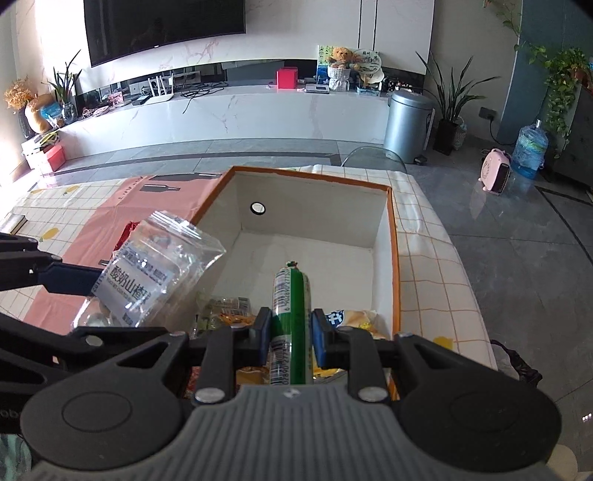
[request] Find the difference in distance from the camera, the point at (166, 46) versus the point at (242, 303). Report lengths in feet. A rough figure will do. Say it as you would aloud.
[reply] three feet
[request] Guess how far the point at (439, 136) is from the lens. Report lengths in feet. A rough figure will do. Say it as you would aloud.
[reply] five feet
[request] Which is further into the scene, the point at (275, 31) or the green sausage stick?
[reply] the point at (275, 31)
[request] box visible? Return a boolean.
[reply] true
